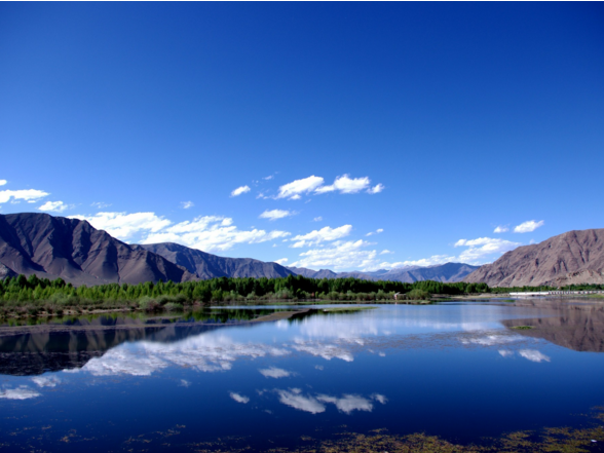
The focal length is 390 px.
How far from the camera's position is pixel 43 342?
33753mm

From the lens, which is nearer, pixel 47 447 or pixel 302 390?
pixel 47 447

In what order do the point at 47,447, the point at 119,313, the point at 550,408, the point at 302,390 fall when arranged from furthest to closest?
the point at 119,313 → the point at 302,390 → the point at 550,408 → the point at 47,447

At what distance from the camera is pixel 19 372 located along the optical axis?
22198 millimetres

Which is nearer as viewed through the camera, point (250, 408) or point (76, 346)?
point (250, 408)

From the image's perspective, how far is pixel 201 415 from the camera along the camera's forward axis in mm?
14876

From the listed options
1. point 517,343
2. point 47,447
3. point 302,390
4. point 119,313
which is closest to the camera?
point 47,447

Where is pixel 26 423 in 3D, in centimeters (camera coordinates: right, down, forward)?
(-987, 709, 1422)

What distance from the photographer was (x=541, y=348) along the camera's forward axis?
27.6 m

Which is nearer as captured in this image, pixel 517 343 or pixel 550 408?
pixel 550 408

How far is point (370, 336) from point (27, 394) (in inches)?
1026

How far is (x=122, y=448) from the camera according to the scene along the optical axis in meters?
12.0

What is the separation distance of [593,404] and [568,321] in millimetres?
37888

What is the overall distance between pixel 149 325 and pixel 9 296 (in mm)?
37283

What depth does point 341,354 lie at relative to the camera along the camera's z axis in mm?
26478

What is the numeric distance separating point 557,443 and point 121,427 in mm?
14053

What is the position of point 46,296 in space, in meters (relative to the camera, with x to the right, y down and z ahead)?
(-48.74, 13.47, 75.88)

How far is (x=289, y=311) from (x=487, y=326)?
37535mm

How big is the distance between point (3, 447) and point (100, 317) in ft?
180

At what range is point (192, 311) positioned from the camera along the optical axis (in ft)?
246

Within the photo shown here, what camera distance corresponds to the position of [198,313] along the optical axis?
69.6 meters

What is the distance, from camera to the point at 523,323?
45.8 meters

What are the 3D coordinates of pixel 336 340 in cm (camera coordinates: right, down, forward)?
(294, 978, 3365)
